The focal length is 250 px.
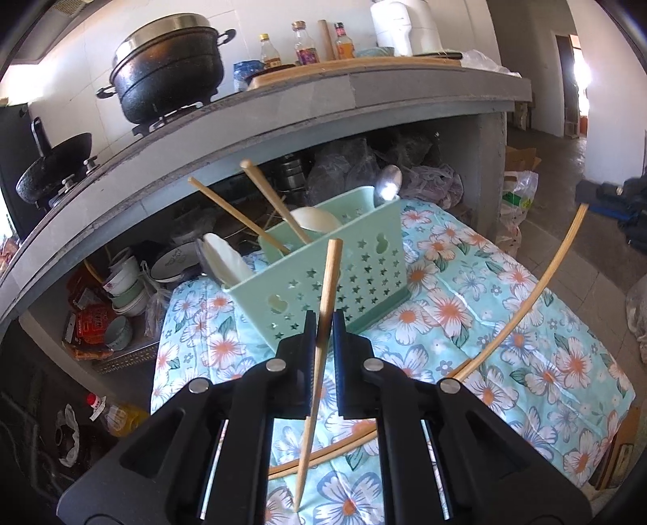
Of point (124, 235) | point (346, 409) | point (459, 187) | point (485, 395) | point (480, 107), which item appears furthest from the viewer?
point (124, 235)

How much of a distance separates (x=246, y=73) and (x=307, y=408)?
0.879 m

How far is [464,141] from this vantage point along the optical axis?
1.809 feet

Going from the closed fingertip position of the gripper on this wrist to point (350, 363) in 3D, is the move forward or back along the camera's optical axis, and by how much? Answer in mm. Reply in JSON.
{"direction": "back", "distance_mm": 47}

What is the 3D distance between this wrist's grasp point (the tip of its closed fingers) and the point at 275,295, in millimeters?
93

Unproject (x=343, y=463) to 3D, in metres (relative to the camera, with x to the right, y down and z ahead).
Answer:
(0.017, 0.188, 0.168)

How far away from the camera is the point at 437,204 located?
672 mm

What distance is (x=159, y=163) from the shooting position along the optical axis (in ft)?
0.885

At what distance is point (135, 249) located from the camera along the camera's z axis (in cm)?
79.1

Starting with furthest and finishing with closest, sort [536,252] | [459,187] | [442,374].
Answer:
[536,252], [459,187], [442,374]

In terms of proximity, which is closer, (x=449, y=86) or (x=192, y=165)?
(x=192, y=165)

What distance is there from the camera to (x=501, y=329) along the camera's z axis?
22.9 cm

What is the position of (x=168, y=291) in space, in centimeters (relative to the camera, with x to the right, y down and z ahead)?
(-41.5, 9.2, 56.0)

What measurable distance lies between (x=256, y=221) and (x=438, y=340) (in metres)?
0.507

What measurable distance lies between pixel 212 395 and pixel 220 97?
899 millimetres

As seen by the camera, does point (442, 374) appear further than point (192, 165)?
No

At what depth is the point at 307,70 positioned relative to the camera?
11.67 inches

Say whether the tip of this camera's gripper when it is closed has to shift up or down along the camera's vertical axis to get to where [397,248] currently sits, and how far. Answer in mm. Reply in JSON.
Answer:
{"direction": "up", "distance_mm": 44}

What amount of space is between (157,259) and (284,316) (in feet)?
2.218

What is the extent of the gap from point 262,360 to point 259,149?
12.05 inches

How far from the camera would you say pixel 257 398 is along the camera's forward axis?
0.063 meters

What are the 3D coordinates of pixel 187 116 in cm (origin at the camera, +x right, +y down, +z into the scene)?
(-18.3, -18.7, 25.5)

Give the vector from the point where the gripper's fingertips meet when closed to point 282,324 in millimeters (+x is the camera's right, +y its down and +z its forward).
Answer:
(-41, 30, 101)

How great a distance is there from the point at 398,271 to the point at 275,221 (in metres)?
0.393

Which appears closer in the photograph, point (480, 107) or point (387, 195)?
point (387, 195)

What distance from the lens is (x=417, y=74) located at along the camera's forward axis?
1.047 ft

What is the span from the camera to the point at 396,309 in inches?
11.46
